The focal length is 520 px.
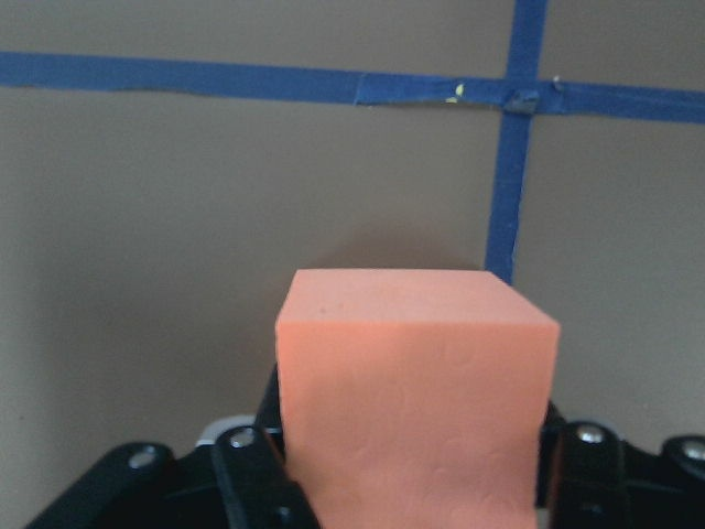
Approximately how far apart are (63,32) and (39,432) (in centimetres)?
12.9

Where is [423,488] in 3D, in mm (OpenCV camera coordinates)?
(14, 52, 118)

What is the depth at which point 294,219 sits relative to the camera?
164 millimetres

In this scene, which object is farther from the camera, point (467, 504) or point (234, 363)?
point (234, 363)

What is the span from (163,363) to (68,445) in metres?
0.045

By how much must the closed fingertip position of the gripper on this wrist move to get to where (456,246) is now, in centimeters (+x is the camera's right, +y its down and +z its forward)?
(2.0, -4.4, 0.9)

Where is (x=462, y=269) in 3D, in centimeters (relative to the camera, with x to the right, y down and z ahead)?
(3.3, 0.2, 17.0)

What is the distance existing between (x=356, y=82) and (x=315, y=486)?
0.114 metres

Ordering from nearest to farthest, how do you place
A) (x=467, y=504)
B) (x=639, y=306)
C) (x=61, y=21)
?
(x=467, y=504)
(x=61, y=21)
(x=639, y=306)

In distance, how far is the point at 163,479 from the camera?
0.313ft

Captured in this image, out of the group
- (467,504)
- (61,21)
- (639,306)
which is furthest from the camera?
(639,306)

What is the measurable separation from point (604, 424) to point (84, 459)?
0.538 feet

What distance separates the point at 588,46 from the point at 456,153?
2.05 inches

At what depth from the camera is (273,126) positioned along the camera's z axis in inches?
6.26

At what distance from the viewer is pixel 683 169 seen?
168mm

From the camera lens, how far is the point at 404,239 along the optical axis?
167 millimetres

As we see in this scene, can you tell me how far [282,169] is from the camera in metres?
0.162

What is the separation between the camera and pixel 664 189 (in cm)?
16.8

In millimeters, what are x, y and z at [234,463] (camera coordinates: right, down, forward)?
(-25, 39, 99)

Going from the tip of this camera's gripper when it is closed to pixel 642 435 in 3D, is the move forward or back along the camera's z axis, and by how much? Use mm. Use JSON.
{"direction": "forward", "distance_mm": 25}

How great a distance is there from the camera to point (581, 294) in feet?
0.569

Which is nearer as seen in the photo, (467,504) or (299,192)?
(467,504)

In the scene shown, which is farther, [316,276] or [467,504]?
[316,276]

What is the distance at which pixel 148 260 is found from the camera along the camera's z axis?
6.48 inches

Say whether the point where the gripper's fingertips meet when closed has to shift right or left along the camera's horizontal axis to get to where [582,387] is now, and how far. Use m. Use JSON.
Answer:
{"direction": "right", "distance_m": 0.065}

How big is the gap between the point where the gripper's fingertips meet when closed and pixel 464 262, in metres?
0.046

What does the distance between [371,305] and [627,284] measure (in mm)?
101
